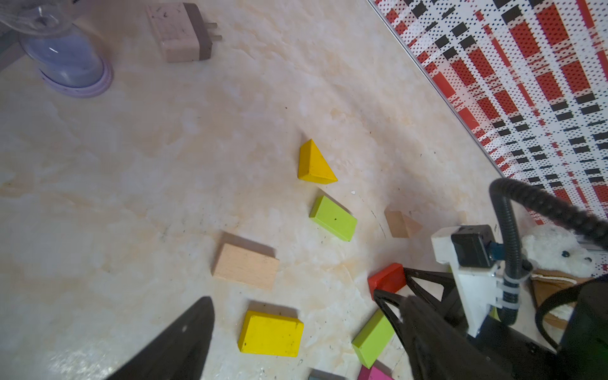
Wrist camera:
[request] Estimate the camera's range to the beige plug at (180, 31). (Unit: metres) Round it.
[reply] approximately 0.20 metres
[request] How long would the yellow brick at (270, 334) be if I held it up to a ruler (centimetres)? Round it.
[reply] approximately 6 centimetres
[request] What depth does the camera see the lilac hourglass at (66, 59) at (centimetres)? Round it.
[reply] approximately 15 centimetres
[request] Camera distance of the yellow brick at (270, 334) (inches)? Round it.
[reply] approximately 8 inches
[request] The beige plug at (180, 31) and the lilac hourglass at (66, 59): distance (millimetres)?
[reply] approximately 86 millimetres
